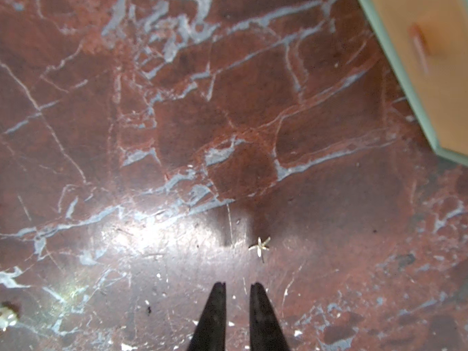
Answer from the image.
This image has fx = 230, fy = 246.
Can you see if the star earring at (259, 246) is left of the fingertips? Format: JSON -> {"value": false}
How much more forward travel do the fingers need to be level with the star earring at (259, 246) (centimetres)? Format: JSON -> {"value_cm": 2.0}
